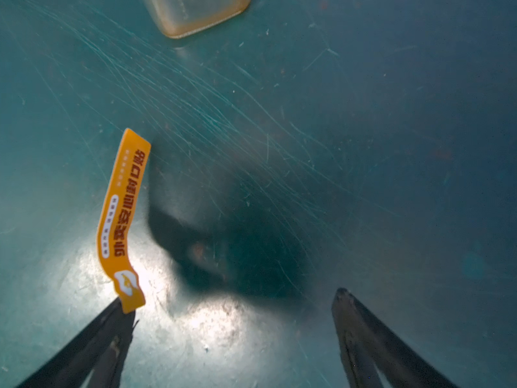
Move the jaws to point at the label at pixel (123, 221): how far each way in centimetres?
Answer: Move 5 cm to the left and 3 cm up.
By how much should the gripper move forward to bring its tips level with the label at pixel (123, 221) in centimetres?
Answer: 2 cm from the fingertips.
